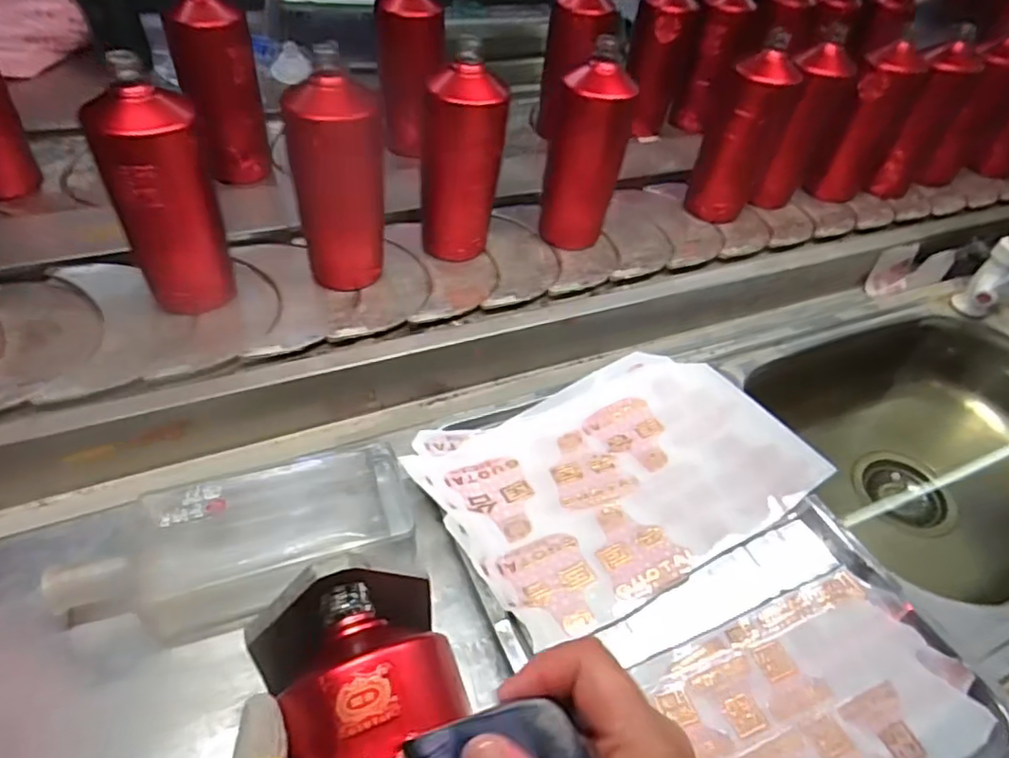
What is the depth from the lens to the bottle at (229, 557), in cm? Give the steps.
Opposite edges: (46, 601), (409, 496)
True size across the view: about 25.6 cm
Size in the image = sqrt((409 - 46)^2 + (601 - 496)^2) = 378 px
Focal length: about 620 px
Distance = focal length * true size / size in the image = 620 * 25.6 / 378 = 42.0 cm
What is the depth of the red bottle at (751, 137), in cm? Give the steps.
Opposite edges: (786, 30), (704, 220)
True size across the view: about 24.7 cm
Size in the image = sqrt((786 - 704)^2 + (220 - 30)^2) = 207 px
Distance = focal length * true size / size in the image = 620 * 24.7 / 207 = 74.0 cm
